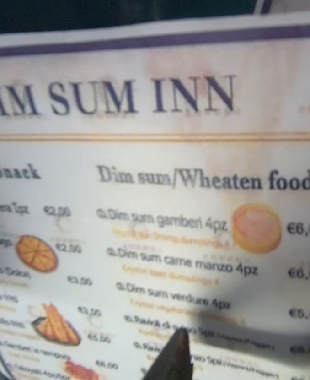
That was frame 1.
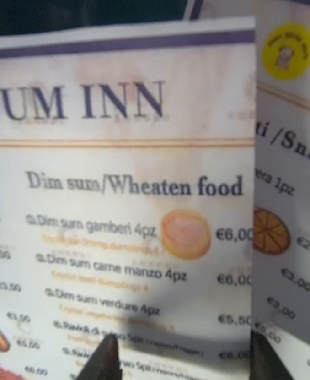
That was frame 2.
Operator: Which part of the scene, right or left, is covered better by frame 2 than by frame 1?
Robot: Right
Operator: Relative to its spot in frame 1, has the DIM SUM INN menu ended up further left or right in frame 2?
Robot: Left
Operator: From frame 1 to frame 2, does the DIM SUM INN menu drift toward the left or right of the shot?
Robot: Left
